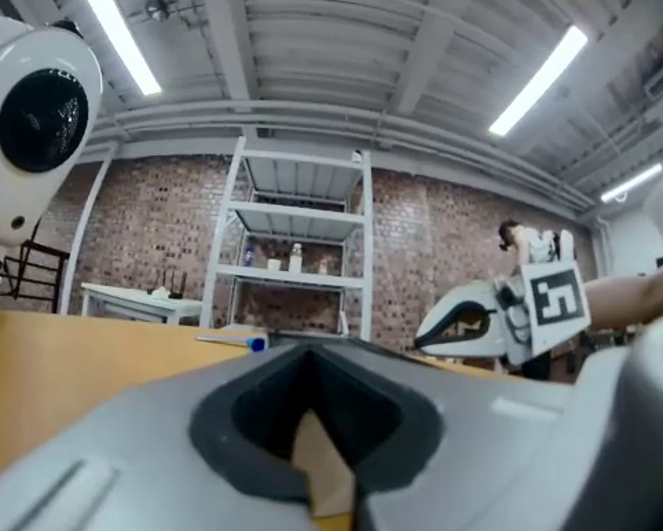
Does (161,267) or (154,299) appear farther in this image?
(161,267)

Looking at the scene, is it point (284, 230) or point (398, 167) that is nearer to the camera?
point (284, 230)

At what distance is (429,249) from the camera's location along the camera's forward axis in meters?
2.113

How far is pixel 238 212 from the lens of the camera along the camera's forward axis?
134.5cm

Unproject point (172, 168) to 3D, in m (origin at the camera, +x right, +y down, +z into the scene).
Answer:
(-1.700, -1.051, 1.697)

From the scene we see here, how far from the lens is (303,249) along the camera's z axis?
1.832 m

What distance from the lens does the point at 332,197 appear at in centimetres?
190.6

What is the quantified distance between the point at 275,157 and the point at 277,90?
1125 millimetres

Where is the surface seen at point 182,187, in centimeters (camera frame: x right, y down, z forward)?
(-151.7, -79.5, 169.7)

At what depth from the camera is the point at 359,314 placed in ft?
5.970

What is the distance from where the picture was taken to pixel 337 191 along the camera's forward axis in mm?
1799

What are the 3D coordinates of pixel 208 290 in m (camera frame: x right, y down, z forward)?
(-0.702, 0.159, 1.064)

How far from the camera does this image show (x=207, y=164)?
70.31 inches

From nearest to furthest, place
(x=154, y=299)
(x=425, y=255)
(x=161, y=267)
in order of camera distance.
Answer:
(x=154, y=299)
(x=161, y=267)
(x=425, y=255)

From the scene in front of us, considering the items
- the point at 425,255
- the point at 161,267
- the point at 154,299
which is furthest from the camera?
the point at 425,255

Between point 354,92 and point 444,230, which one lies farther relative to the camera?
point 444,230

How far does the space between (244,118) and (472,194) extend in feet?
9.230

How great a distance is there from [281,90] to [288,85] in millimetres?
93

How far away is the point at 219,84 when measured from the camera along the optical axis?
1.462m

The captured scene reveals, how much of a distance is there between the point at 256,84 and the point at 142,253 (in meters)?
2.049

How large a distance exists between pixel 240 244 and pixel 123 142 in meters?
2.292

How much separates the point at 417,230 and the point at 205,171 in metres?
2.307

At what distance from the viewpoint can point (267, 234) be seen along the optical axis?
176.1 centimetres
